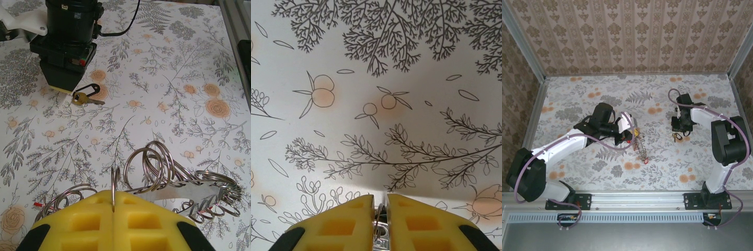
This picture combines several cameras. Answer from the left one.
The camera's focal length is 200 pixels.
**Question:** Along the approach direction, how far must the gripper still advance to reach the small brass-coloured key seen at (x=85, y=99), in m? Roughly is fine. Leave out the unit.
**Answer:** 0.25

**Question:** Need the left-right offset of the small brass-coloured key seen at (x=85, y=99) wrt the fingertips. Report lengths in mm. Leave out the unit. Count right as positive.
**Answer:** -42

